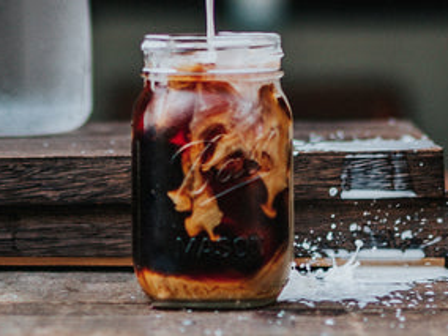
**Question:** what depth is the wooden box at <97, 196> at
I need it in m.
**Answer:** 0.850 metres.

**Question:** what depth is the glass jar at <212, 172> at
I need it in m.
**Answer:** 0.745 metres.

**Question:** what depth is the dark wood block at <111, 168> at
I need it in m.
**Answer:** 0.849 metres.

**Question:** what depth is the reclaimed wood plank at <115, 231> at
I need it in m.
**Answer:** 0.860 metres.

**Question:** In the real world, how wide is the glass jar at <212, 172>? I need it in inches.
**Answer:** 3.0 inches.

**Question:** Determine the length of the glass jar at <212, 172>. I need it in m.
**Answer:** 0.129 metres.

